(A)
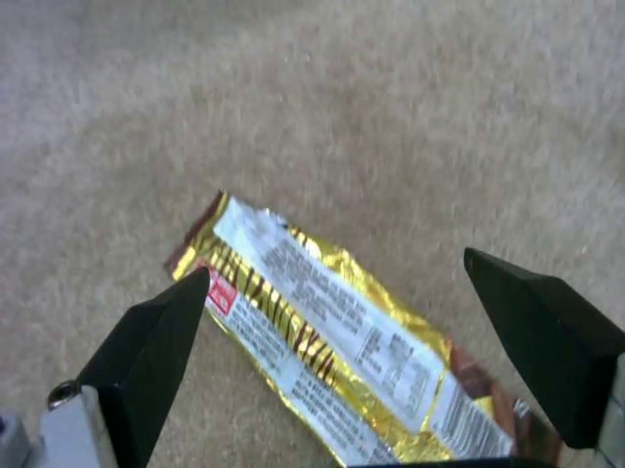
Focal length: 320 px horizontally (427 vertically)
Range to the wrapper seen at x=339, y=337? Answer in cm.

Its depth is about 15.7 cm.

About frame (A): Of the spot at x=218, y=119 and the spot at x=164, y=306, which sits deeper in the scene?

It would be the spot at x=218, y=119.

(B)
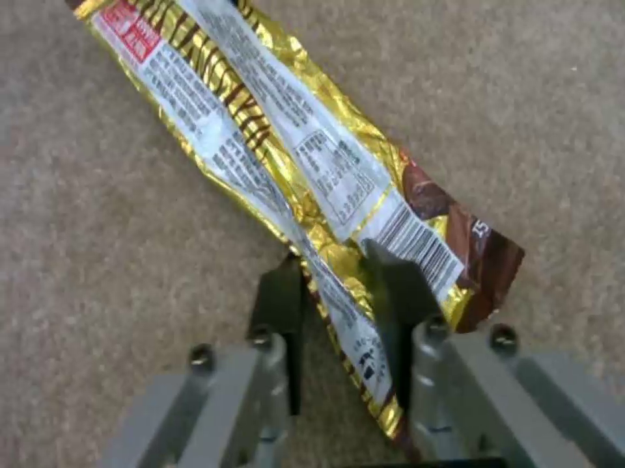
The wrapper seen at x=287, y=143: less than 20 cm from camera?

yep

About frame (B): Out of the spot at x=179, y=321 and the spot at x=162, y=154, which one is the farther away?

Farther: the spot at x=162, y=154

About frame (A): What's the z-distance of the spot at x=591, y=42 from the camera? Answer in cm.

Approximately 23.3 cm.

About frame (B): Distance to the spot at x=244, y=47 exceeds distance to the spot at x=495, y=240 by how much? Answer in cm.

About 2.4 cm further away.

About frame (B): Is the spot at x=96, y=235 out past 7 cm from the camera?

yep

